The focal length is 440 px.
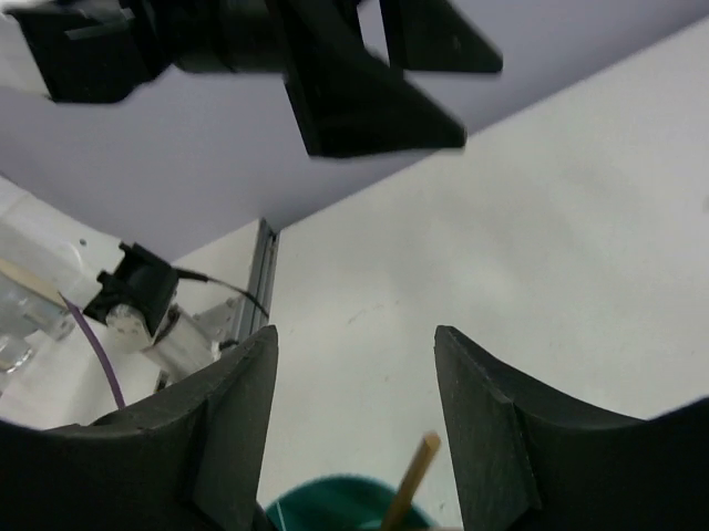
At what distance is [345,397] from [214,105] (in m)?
0.467

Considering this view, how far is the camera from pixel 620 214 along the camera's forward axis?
1.313 ft

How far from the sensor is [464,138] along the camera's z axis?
0.224 meters

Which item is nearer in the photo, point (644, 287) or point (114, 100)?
point (114, 100)

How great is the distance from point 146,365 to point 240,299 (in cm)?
16.7

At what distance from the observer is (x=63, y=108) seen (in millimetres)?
618

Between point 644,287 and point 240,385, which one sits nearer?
point 240,385

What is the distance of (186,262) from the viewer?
77.1cm

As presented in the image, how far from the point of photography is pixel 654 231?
36.9 centimetres

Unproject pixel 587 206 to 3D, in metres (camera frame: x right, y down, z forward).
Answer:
(0.224, -0.062, 0.427)

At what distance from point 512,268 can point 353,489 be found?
258 mm

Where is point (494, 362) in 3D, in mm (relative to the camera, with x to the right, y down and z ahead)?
(33, 23, 107)

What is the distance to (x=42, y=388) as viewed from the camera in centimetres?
70.5

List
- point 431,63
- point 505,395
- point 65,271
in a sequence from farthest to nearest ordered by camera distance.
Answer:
point 65,271, point 431,63, point 505,395

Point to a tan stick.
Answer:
[412,478]

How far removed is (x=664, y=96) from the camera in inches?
19.23

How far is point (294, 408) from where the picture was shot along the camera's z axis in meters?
0.426

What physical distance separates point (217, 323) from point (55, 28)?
0.377 metres
